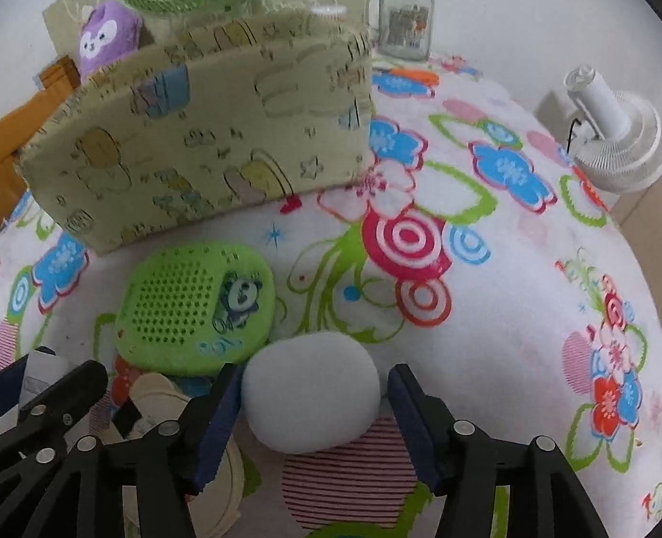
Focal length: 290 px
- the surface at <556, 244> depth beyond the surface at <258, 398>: 0.062 m.
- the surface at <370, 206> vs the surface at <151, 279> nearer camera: The surface at <151, 279>.
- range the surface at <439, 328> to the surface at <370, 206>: 0.083 m.
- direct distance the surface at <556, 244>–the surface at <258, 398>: 0.205 m.
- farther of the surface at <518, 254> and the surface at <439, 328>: The surface at <518, 254>.
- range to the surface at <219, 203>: 0.161 m.
